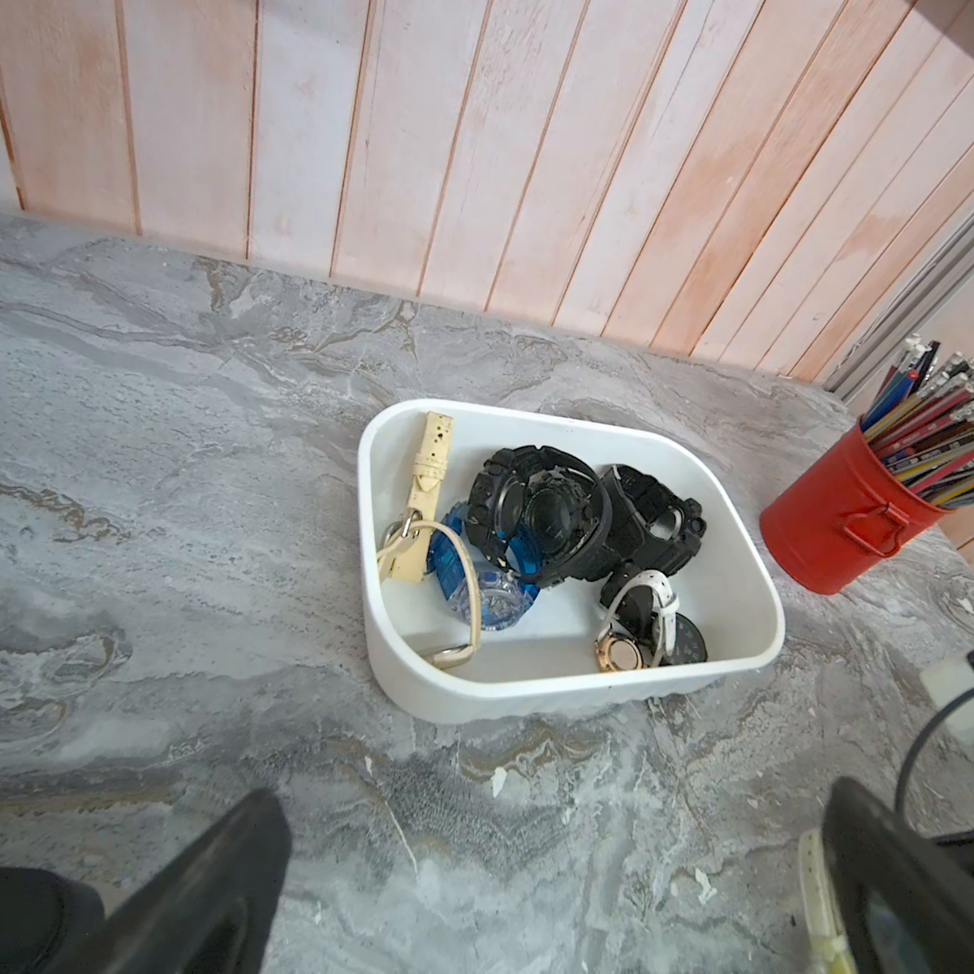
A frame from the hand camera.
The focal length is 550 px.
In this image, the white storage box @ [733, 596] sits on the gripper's right.
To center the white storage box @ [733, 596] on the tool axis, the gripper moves 114 millimetres to the right and 123 millimetres down.
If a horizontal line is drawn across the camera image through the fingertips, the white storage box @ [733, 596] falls above it.
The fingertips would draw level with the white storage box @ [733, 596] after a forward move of 222 millimetres.
